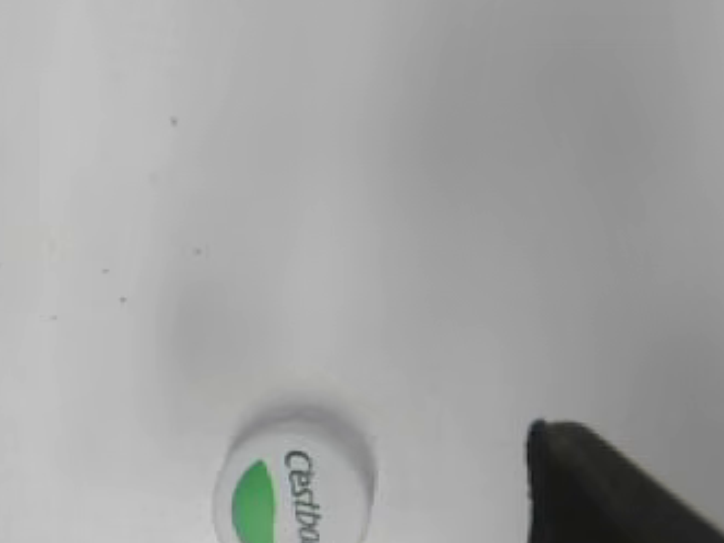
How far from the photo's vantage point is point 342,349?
21.5cm

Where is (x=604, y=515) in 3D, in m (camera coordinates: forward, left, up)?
(0.098, -0.021, -0.022)

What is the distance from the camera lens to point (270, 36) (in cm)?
21.2

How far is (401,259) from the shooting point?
0.21 meters

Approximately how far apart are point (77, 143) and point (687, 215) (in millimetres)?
120

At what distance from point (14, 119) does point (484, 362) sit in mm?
107

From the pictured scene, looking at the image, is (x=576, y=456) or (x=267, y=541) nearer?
(x=576, y=456)

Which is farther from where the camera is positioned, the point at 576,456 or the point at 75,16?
the point at 75,16

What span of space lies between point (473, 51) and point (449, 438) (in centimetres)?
7.6

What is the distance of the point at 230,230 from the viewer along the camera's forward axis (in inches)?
8.43

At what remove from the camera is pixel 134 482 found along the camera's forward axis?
0.22m

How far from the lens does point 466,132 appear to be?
21.2 cm

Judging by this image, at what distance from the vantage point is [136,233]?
8.45 inches

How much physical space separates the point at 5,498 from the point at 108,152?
7.5cm

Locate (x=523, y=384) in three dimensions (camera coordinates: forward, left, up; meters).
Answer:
(0.214, -0.031, -0.022)

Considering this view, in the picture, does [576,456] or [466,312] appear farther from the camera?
[466,312]

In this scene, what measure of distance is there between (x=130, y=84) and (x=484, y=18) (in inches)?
2.78

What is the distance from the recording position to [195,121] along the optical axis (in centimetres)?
21.3

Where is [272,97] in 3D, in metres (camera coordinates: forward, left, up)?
(0.212, 0.018, 0.034)

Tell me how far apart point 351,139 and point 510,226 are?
35 millimetres

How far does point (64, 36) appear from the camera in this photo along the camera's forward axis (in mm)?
213
